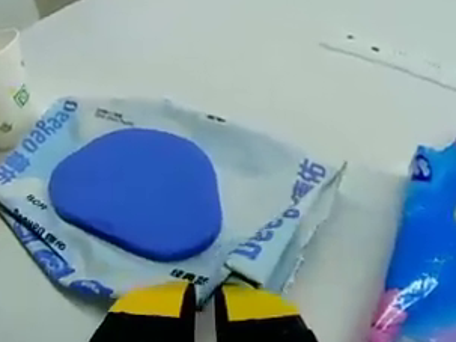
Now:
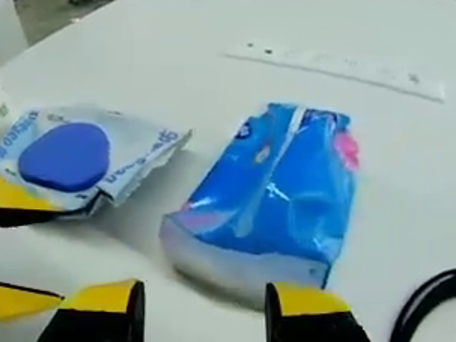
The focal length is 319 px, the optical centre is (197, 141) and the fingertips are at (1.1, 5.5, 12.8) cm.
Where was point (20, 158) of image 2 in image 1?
[51, 179]
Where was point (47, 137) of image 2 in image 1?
[99, 146]
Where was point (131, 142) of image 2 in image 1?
[253, 170]
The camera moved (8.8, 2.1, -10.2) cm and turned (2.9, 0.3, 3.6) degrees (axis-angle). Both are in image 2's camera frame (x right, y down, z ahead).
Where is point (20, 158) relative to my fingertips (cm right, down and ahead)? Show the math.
Same point in image 1: (51, 179)
Lens distortion: large, but it mostly cancels out here
Corrected for the turn = (51, 179) rotated by (-2.9, -0.3, -3.6) degrees = (51, 205)
Parallax in y = 205 - 158 = 47 px
Pixels from centre = 205 - 141 = 64 px
Depth = (focal length * move down - pixels from centre * move ahead) / parallax = (319 * 2.1 - 64 * (-10.2)) / 47 = (669.9 - (-652.8)) / 47 = 1322.7 / 47 = 28.1 cm
Right of the camera ~ -17.6 cm
Down from the camera ~ 1.7 cm
From the fingertips = (right, down, depth) - fingertips = (-17.6, 1.7, 28.1) - (1.1, 5.5, 12.8) = (-18.7, -3.8, 15.3) cm
Would closing now pinch that exact spot? no
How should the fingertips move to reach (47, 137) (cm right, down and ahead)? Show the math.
Same point in image 1: (99, 146)
Lens distortion: too large to triangulate
Estimated depth ~ 30.0 cm
Right of the camera ~ -15.3 cm
Down from the camera ~ -0.4 cm
From the fingertips = (right, down, depth) - fingertips = (-15.3, -0.4, 30.0) - (1.1, 5.5, 12.8) = (-16.4, -5.9, 17.2) cm
Would closing now pinch that exact spot? no
